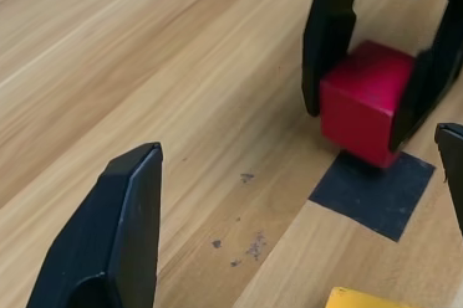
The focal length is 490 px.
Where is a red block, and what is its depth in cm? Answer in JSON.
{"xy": [365, 102], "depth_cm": 22.7}
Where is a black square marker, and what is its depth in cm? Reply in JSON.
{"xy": [380, 190], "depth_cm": 25.7}
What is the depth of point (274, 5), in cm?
37.3
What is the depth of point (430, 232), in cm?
23.9
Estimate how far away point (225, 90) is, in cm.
31.6
